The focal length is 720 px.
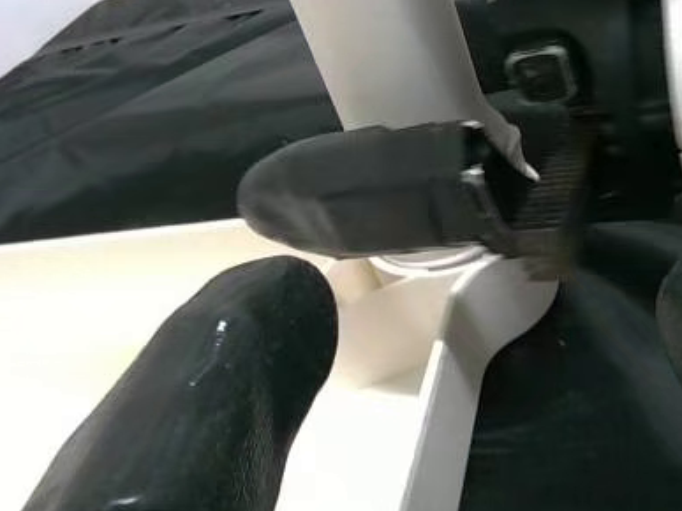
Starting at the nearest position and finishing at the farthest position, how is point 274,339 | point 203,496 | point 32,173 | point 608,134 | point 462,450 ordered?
point 203,496 < point 274,339 < point 608,134 < point 462,450 < point 32,173

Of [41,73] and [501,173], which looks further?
[41,73]

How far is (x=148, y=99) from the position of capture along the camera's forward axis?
41.2 centimetres

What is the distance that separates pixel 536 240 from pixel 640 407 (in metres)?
0.071

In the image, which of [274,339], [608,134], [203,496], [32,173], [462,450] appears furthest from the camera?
[32,173]

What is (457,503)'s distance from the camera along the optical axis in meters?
0.171

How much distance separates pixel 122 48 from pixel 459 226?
0.456 metres

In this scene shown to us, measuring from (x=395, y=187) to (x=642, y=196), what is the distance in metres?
0.054

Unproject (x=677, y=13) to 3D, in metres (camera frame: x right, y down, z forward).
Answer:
(0.059, -0.043, 0.118)

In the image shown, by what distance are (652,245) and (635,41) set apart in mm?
102

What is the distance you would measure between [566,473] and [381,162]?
9.2cm

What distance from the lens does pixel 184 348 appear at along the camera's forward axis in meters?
0.073

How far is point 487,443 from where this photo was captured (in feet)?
0.619

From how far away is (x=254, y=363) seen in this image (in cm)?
7.5

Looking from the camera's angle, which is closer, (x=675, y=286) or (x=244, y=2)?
(x=675, y=286)

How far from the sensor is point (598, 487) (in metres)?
0.169

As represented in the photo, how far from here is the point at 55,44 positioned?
2.034 ft

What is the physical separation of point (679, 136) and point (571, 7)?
0.034 metres

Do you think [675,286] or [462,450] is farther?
[462,450]

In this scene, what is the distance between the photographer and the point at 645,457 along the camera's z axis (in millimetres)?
167

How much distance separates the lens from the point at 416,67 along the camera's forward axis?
17.2cm

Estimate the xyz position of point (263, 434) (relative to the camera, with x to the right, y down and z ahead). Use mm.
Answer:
(-8, 18, 75)

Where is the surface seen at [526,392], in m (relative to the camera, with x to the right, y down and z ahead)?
(0.052, 0.039, 0.197)
